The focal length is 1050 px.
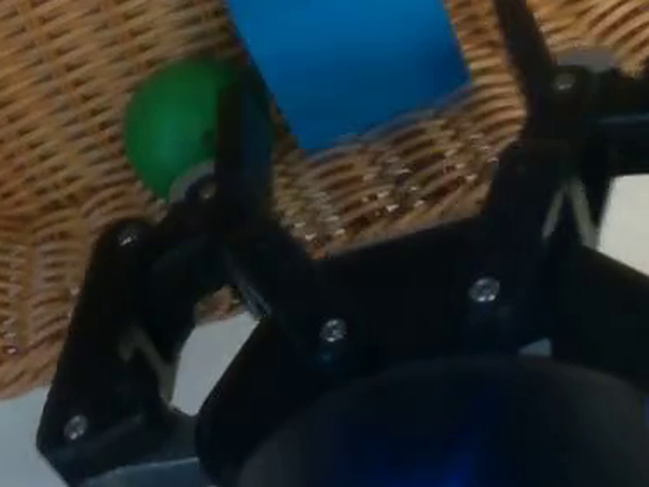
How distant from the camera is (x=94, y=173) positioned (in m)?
0.335

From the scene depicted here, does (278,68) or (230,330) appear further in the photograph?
(230,330)

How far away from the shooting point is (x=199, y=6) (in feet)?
1.007

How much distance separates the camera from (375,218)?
29.8cm

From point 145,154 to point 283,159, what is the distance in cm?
4.6

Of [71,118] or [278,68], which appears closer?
[278,68]

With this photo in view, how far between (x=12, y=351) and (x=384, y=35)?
156 millimetres

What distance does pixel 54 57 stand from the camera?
311 millimetres

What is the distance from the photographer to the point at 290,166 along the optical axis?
0.319 metres

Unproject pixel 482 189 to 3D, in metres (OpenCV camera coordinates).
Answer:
(0.043, -0.015, 0.288)

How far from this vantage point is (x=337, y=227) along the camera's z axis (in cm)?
30.0

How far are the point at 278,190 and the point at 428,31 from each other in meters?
0.092

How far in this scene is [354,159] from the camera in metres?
0.314

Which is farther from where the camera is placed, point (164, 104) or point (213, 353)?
point (213, 353)

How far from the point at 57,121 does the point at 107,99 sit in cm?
1.8

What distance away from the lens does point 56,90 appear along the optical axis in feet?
1.045

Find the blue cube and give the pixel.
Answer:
[340, 6]

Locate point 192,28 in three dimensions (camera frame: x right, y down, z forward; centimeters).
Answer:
(-3.9, -6.4, 31.1)
